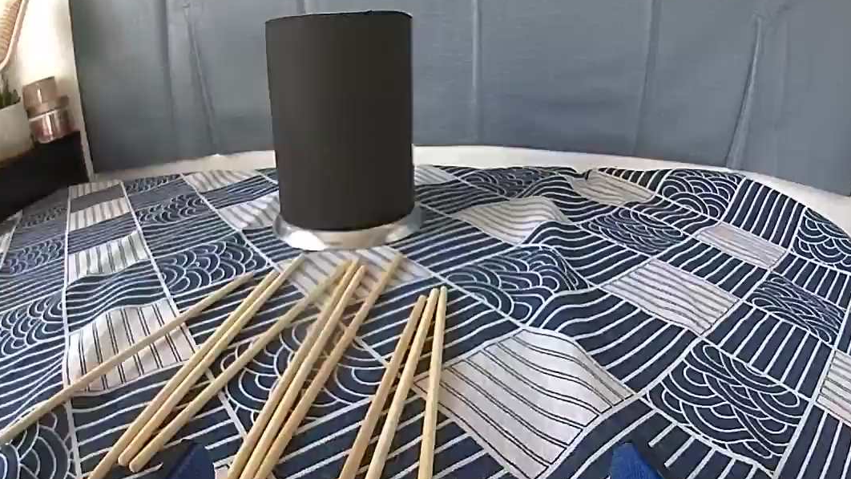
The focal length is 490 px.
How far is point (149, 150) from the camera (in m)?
0.620
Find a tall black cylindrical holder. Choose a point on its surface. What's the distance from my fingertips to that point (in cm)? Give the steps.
Where the fingertips would meet: at (410, 441), depth ≈ 12.9 cm
Tall black cylindrical holder: at (337, 70), depth ≈ 29.0 cm
Forward = object depth - fingertip depth = 29.0 - 12.9 = 16.1 cm
Right of the fingertips ≈ -4.5 cm
Down from the fingertips ≈ -18.8 cm
Total distance = √(forward² + right² + down²) = √(16.1² + (-4.5)² + (-18.8)²) = 25.2 cm
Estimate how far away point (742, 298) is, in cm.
27.6
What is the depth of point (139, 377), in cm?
22.1
